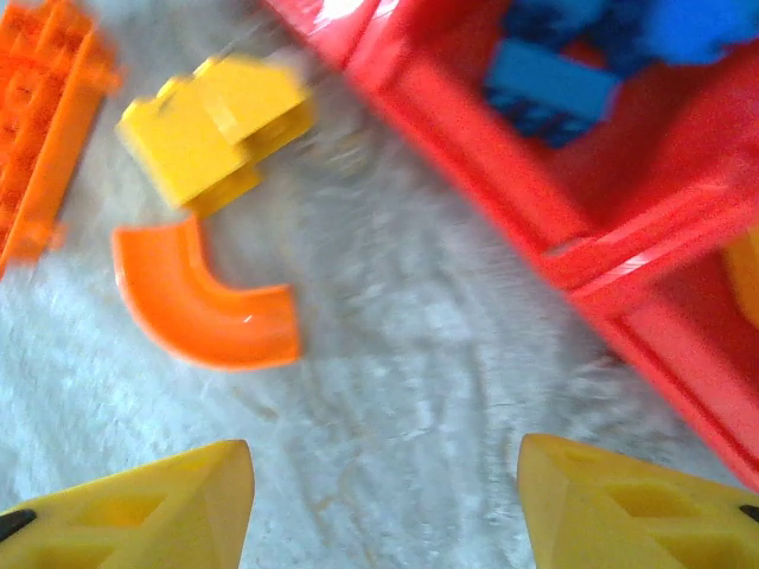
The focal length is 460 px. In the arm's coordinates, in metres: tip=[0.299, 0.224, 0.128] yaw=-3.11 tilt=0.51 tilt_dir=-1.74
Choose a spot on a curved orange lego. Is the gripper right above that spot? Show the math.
Curved orange lego: pixel (217, 326)
Where the gripper would land: (357, 379)
Gap right in the image ≈ -0.057 m
Gap up in the image ≈ 0.026 m
Image right, in the arm's axes = (cos(yaw), sin(yaw)) = (cos(-3.11), sin(-3.11)) = (-1.000, -0.032)
Image up, in the arm's axes = (-sin(yaw), cos(yaw)) = (0.032, -1.000)
Move = gap right × image right + gap up × image up = -0.057 × (-1.000, -0.032) + 0.026 × (0.032, -1.000) = (0.058, -0.024) m
New position = tip + move = (0.299, 0.224) + (0.058, -0.024) = (0.357, 0.200) m
Length of the move = √(0.058² + (-0.024)²) = 0.063 m
Lined up (within 0.02 m)? 0.063 ≥ 0.02, so no
